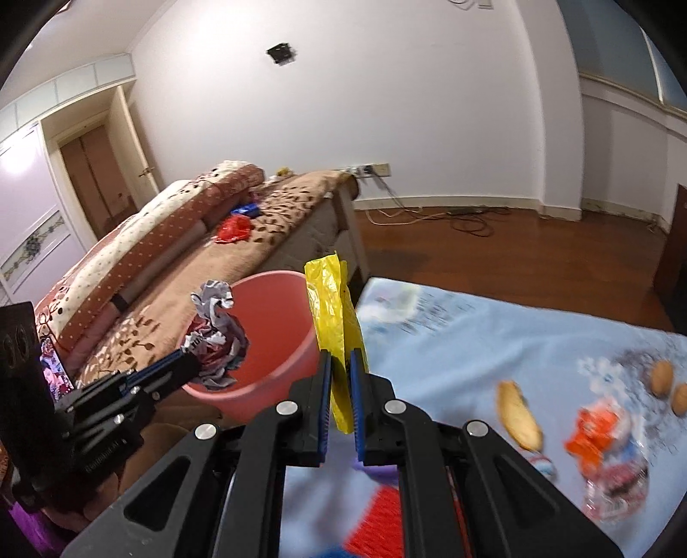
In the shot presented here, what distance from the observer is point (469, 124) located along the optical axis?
1.16 metres

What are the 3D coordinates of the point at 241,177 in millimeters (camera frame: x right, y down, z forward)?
(-322, -371, 754)

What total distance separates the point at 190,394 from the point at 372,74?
169.5 cm

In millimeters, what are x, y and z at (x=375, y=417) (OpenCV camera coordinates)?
(11, 40, 76)

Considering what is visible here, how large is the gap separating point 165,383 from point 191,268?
0.49 meters

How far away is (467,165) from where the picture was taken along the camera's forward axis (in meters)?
1.33

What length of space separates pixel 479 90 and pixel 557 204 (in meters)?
0.81

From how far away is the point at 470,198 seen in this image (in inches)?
56.91

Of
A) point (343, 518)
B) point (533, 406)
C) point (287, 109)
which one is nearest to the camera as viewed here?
point (343, 518)

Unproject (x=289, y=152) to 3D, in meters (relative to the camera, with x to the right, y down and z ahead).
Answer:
(-0.381, -1.010, 1.702)

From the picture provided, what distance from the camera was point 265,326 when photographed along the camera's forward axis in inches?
17.06

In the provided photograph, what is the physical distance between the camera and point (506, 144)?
1.14 metres

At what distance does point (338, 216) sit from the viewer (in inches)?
37.13

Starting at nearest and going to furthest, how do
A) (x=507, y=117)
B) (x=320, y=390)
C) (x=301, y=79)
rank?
(x=320, y=390), (x=507, y=117), (x=301, y=79)

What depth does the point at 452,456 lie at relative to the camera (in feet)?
0.21

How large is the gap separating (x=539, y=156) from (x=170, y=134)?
3.04 m

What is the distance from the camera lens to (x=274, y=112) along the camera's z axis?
1.50 m

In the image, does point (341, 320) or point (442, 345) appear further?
point (442, 345)

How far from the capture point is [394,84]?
115.7 centimetres

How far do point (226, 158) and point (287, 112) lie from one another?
29.10 inches

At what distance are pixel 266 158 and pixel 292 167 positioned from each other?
23.3cm

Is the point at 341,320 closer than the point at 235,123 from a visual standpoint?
Yes

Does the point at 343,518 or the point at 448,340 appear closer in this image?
the point at 343,518
